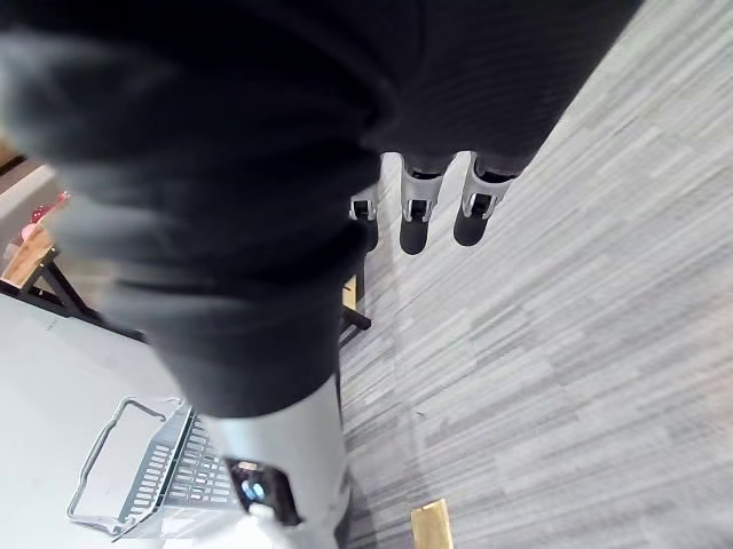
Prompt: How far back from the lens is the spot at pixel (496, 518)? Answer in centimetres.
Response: about 63.2 cm

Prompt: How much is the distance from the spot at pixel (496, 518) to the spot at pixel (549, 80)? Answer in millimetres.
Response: about 763 mm

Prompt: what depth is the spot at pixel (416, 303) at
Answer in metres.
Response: about 1.053 m

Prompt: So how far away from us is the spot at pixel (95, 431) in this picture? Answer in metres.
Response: about 1.181 m

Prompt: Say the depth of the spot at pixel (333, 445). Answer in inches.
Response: about 3.1 in

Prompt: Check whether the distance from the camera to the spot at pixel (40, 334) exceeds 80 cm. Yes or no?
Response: yes

